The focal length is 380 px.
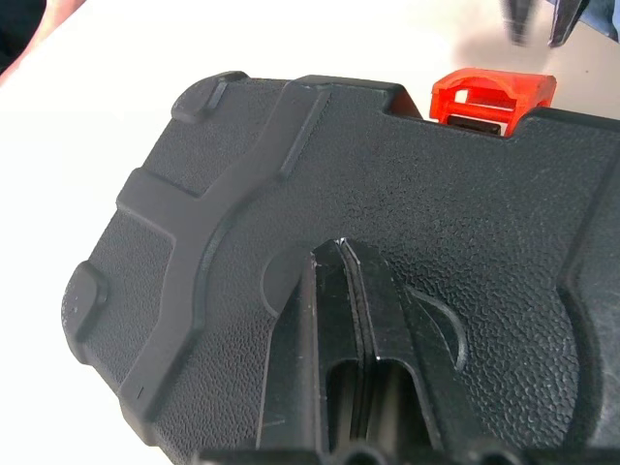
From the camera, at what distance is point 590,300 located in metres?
0.08

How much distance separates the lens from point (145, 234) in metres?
0.15

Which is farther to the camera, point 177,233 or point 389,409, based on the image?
point 177,233

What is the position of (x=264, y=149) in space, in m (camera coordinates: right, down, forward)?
(-0.016, -0.030, 0.138)

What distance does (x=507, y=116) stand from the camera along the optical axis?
10.2 centimetres

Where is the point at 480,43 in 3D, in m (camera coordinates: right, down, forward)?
(0.076, -0.086, 0.170)

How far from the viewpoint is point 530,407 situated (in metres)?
0.08

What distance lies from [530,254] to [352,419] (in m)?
0.06

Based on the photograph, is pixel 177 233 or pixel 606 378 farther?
pixel 177 233

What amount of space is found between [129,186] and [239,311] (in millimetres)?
88

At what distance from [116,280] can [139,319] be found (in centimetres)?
2.4

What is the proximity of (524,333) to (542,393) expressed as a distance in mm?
12

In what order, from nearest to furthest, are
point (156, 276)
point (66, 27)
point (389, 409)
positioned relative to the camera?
1. point (389, 409)
2. point (156, 276)
3. point (66, 27)

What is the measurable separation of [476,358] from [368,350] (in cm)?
4.0

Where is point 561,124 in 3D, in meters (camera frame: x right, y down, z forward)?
(0.064, -0.028, 0.096)

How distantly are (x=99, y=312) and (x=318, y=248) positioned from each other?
11.0 cm

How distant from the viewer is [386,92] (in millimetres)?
121

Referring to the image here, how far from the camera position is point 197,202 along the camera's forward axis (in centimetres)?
14.3

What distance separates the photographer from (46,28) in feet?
1.19

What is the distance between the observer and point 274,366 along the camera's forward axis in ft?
0.20

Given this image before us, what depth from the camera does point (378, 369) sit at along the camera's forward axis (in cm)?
6.0

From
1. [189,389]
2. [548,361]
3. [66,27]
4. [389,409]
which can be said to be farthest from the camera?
[66,27]

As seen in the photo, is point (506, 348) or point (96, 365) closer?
point (506, 348)
